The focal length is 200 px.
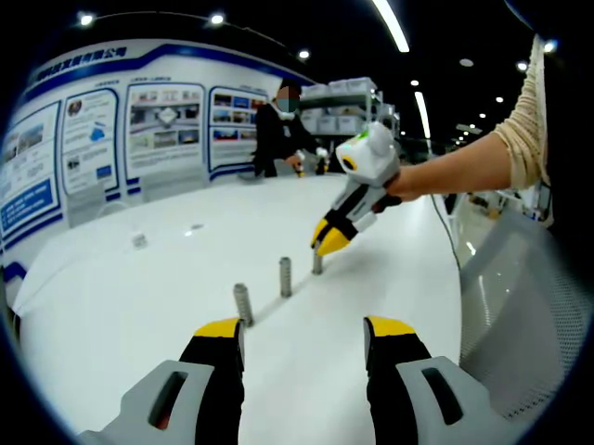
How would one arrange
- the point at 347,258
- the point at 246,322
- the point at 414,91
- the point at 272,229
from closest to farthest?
1. the point at 246,322
2. the point at 347,258
3. the point at 272,229
4. the point at 414,91

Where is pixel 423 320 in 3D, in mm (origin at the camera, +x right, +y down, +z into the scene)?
(160, 121, 198)

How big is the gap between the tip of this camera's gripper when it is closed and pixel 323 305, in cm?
13.5

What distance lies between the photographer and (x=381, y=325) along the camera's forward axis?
87 millimetres

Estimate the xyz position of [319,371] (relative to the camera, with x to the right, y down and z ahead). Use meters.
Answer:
(0.019, 0.138, 0.151)

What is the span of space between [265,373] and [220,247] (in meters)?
0.288

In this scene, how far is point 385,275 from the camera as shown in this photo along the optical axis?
298 millimetres

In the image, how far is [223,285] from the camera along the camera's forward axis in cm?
27.2

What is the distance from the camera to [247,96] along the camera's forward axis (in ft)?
7.072

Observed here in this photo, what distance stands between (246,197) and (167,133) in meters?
1.620

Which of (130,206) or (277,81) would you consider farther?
(277,81)

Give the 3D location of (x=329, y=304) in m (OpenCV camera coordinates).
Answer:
(0.039, 0.102, 0.242)

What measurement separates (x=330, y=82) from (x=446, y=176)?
2.769m

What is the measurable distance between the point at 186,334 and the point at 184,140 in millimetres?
2206

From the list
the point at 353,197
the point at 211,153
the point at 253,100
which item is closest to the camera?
the point at 353,197

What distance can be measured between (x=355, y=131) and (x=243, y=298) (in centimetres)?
264.2

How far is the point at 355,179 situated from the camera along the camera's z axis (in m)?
0.293

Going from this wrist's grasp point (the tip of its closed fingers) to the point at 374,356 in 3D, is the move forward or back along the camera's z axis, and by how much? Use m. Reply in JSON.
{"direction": "back", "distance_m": 0.048}

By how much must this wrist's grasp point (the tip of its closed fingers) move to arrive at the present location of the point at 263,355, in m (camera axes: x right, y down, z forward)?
(-0.041, 0.072, 0.052)

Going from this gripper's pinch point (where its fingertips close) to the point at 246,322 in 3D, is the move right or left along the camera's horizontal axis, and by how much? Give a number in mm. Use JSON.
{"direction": "left", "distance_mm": 64}

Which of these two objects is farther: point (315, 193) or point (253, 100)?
point (253, 100)

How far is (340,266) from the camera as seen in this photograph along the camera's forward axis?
1.076 ft

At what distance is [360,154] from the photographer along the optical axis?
236 millimetres

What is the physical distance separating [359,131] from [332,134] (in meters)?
0.385

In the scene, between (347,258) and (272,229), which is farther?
(272,229)

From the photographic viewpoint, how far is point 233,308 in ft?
0.752

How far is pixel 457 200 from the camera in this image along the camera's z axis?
931 millimetres
